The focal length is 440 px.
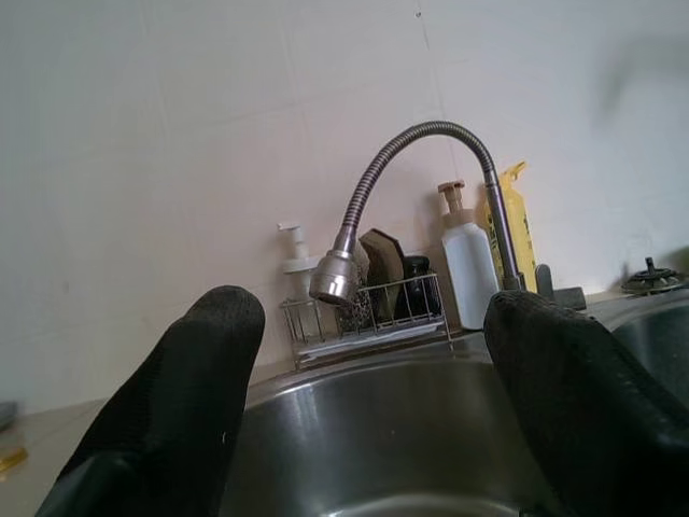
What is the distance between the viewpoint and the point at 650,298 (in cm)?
53.4

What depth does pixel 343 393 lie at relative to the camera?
1.674 feet

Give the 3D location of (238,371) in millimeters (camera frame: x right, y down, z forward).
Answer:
(-22, 22, 86)

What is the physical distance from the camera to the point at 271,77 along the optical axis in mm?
611

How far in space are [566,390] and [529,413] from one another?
0.015 meters

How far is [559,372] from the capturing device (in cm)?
7.2

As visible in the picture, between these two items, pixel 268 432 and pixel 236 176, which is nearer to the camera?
pixel 268 432

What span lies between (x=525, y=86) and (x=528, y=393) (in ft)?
2.035

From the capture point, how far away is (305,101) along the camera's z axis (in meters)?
0.611

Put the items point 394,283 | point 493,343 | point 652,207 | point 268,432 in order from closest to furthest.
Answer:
point 493,343 < point 268,432 < point 394,283 < point 652,207

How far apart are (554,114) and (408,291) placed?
1.061ft

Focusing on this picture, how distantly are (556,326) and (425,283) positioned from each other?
483mm

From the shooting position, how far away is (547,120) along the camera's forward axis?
60.1cm

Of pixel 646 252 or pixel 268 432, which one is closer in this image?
pixel 268 432

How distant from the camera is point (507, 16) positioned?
602mm

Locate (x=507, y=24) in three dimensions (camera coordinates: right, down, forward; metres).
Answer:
(0.221, -0.326, 0.602)

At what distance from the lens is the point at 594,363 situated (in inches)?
2.55
